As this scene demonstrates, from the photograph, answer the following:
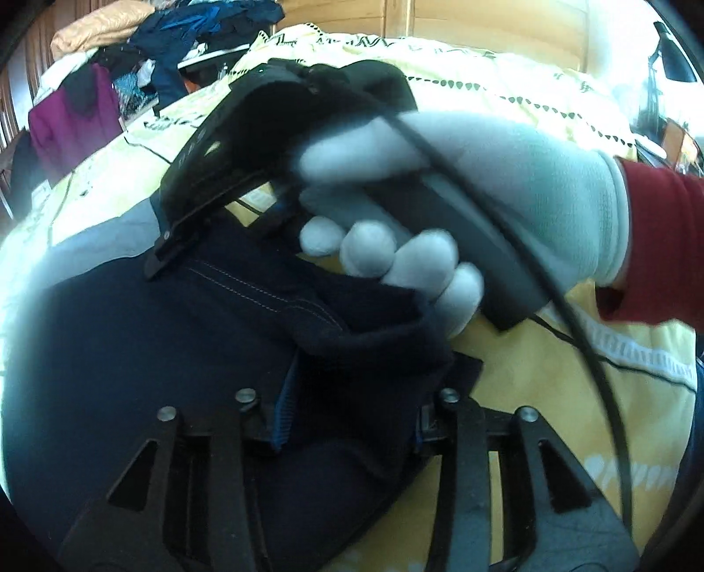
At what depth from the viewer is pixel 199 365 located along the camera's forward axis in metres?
0.126

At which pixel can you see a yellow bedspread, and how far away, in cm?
[549,387], 11.2 cm

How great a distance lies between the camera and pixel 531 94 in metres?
0.354

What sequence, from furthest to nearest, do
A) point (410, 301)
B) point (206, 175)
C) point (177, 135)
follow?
1. point (177, 135)
2. point (206, 175)
3. point (410, 301)

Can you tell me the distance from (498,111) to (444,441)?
1.774 ft

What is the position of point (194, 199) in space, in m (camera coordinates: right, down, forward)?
(-0.086, -0.045, 0.130)

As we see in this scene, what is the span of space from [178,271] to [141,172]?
34.5 centimetres

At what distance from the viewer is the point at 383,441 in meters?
0.090

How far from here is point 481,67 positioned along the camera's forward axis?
15.96 inches

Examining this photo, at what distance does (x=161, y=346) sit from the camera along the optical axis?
131mm

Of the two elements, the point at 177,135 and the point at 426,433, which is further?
the point at 177,135

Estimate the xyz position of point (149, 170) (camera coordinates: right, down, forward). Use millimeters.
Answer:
(-333, -185, 334)

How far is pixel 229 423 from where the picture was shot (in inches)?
2.44

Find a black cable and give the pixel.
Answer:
[578, 336]

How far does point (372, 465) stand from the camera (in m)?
0.088

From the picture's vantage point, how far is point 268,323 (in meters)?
0.131

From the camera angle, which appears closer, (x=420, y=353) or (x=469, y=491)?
(x=469, y=491)

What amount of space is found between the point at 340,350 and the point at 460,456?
5.5 centimetres

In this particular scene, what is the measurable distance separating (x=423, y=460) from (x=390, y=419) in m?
0.030
